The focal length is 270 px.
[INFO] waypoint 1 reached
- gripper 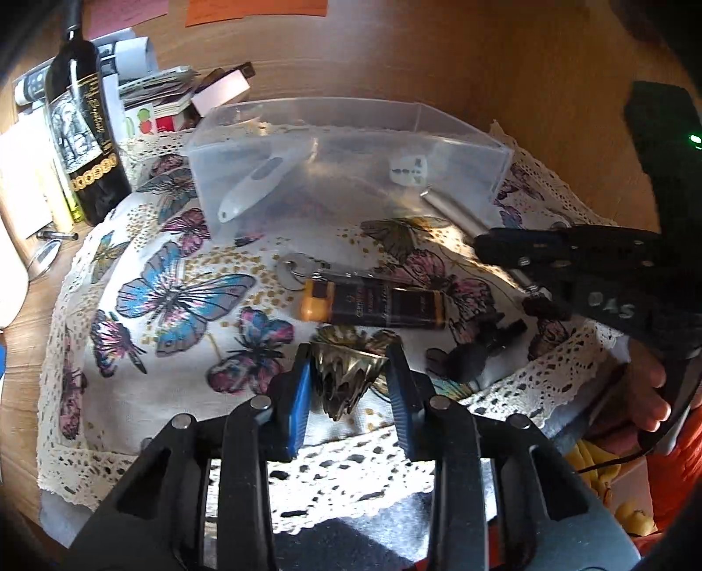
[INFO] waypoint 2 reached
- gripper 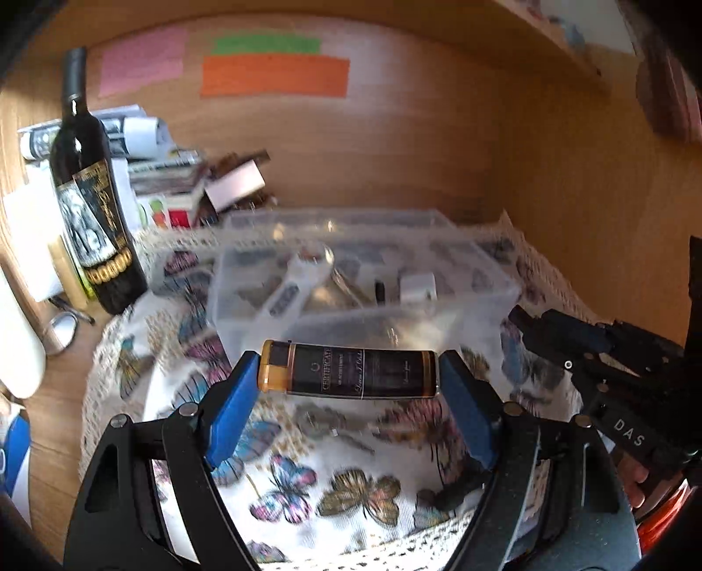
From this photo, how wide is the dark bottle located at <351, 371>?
Around 0.9 inches across.

